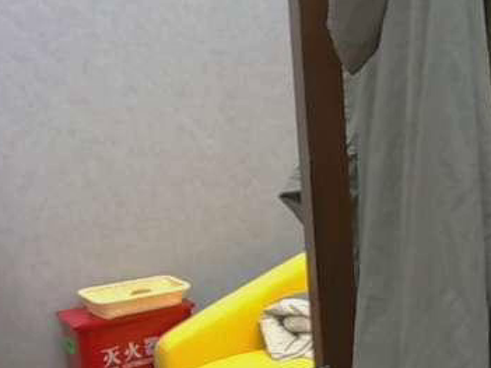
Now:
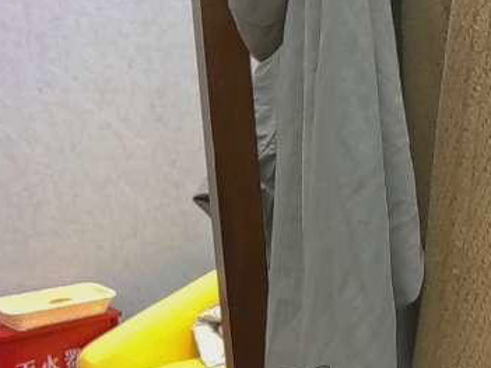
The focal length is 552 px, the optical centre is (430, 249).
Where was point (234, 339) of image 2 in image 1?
[323, 329]
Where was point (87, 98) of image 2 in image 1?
[166, 102]
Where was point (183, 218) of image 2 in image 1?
[251, 216]
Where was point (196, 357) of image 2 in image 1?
[263, 348]
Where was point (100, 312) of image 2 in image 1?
[176, 303]
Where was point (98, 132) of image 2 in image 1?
[175, 133]
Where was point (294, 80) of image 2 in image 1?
[393, 101]
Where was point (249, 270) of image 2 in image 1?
[340, 271]
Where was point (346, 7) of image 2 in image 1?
[448, 39]
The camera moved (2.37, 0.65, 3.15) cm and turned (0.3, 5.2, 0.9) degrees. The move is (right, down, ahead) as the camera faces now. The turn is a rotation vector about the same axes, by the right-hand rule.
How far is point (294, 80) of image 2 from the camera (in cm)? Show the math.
Same point in image 1: (393, 101)
Lens distortion: small
Without the rotation = (393, 101) rotated by (-0.3, -5.2, -0.9) degrees = (340, 104)
Shift in x = 340 - 294 = 46 px
Pixels from centre = 340 - 430 = -90 px
Depth = (focal length * move right - pixels from centre * move ahead) / shift = (552 * 2.37 - (-90) * 3.15) / 46 = (1308.24 - (-283.5)) / 46 = 1591.74 / 46 = 34.6 cm
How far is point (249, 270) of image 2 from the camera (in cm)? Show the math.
Same point in image 1: (340, 271)
Lens distortion: small
Without the rotation = (340, 271) rotated by (-0.3, -5.2, -0.9) degrees = (288, 276)
Shift in x = 288 - 249 = 39 px
Pixels from centre = 288 - 430 = -142 px
Depth = (focal length * move right - pixels from centre * move ahead) / shift = (552 * 2.37 - (-142) * 3.15) / 39 = (1308.24 - (-447.3)) / 39 = 1755.54 / 39 = 45.0 cm
